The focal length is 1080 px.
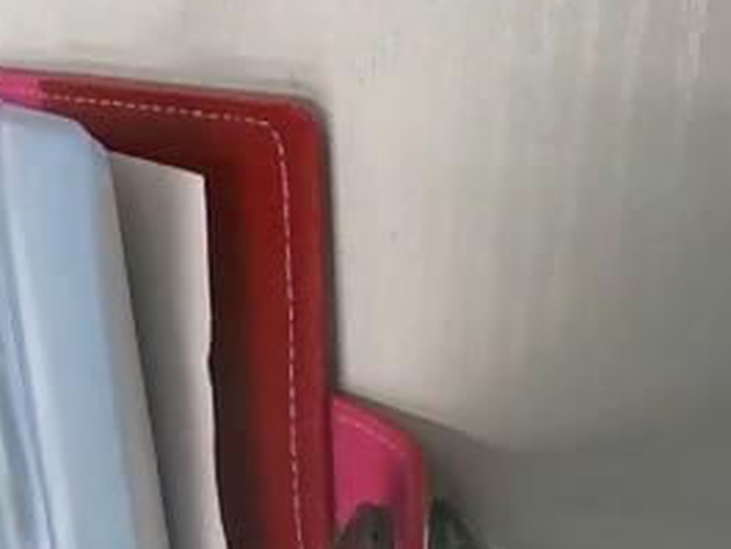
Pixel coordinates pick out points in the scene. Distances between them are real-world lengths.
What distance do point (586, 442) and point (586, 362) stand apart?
0.035ft

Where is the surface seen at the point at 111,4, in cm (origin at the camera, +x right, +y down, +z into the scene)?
(-3.8, -4.0, 17.1)

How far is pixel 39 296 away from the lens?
7.28 inches

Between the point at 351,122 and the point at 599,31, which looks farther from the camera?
the point at 351,122

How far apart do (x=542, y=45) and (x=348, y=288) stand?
45mm

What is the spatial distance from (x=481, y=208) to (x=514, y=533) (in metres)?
0.045

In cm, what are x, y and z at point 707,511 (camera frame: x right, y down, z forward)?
(4.0, 2.8, 12.2)

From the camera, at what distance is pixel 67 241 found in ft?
0.574

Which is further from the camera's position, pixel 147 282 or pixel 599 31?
pixel 147 282

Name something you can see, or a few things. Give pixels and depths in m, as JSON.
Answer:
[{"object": "little red tab strap", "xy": [376, 464], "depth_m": 0.152}]

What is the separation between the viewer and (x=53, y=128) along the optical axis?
0.172m

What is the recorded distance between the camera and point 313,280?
0.496ft

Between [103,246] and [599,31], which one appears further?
[103,246]

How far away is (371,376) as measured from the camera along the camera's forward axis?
153mm

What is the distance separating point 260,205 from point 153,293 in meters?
0.029

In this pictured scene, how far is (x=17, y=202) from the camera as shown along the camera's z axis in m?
0.183

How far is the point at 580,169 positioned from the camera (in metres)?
0.123

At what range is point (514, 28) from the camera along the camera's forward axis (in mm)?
125
